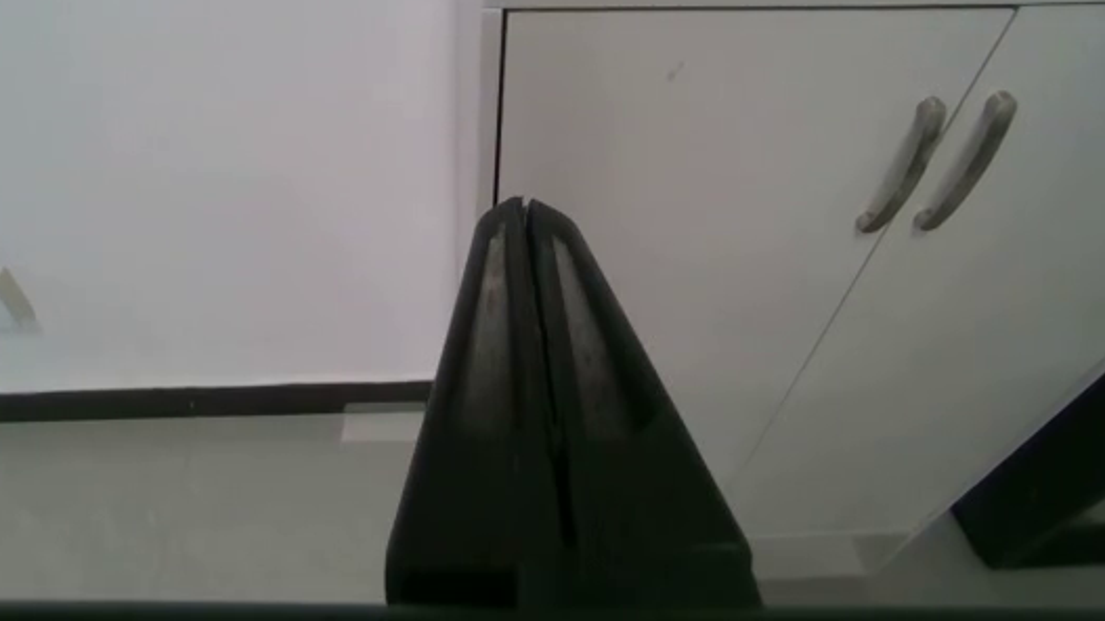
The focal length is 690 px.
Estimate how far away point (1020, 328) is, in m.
0.407
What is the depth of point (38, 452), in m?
0.752
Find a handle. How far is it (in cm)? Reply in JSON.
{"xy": [929, 116], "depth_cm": 28.7}
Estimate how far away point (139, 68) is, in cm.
49.9
